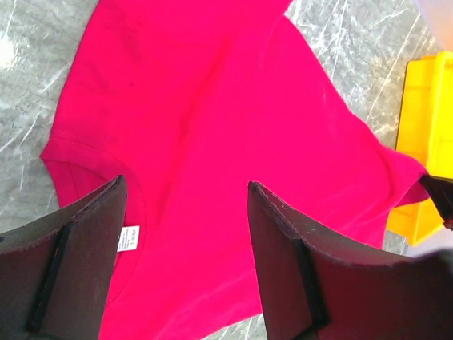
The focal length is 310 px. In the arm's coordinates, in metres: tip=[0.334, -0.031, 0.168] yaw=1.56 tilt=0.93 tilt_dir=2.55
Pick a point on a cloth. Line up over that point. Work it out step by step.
Cloth: at (197, 95)
Spot straight below the gripper: (89, 147)
Gap right in the picture ≈ 0.108 m
Gap up in the picture ≈ 0.046 m
Picture right, in the arm's axes = (cos(yaw), sin(yaw)) = (cos(1.56), sin(1.56)) = (0.011, 1.000)
Picture up, in the arm's axes = (-sin(yaw), cos(yaw)) = (-1.000, 0.011)
Move = gap right × picture right + gap up × picture up = 0.108 × (0.011, 1.000) + 0.046 × (-1.000, 0.011) = (-0.045, 0.109) m
New position = tip + move = (0.334, -0.031) + (-0.045, 0.109) = (0.289, 0.078) m
Distance to move = √((-0.045)² + 0.109²) = 0.118 m
Lined up to begin with (within 0.02 m)? 0.118 ≥ 0.02, so no
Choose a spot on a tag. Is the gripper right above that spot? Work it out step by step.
Tag: at (128, 243)
Spot straight below the gripper: (89, 147)
Gap right in the picture ≈ 0.034 m
Gap up in the picture ≈ -0.097 m
Picture right, in the arm's axes = (cos(yaw), sin(yaw)) = (cos(1.56), sin(1.56)) = (0.011, 1.000)
Picture up, in the arm's axes = (-sin(yaw), cos(yaw)) = (-1.000, 0.011)
Move = gap right × picture right + gap up × picture up = 0.034 × (0.011, 1.000) + (-0.097) × (-1.000, 0.011) = (0.097, 0.033) m
New position = tip + move = (0.334, -0.031) + (0.097, 0.033) = (0.431, 0.002) m
Distance to move = √(0.097² + 0.033²) = 0.102 m
Lined up (within 0.02 m)? 0.102 ≥ 0.02, so no
